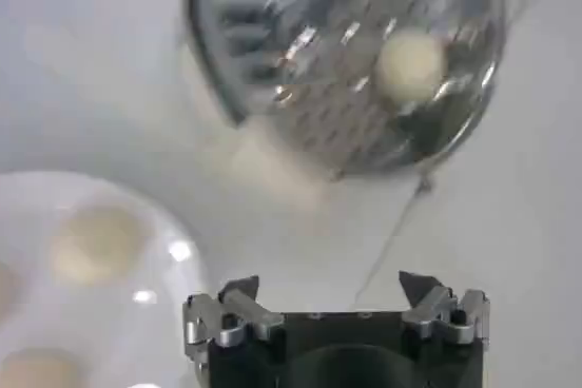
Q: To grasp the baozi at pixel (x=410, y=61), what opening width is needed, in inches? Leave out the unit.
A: 2.6
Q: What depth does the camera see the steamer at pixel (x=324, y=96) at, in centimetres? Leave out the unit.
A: 33.3
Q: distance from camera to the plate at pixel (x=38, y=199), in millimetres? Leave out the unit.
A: 339
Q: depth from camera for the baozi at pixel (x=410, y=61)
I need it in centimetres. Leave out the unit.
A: 33.4
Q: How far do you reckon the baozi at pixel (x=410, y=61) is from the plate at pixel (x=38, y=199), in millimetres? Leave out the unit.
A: 393
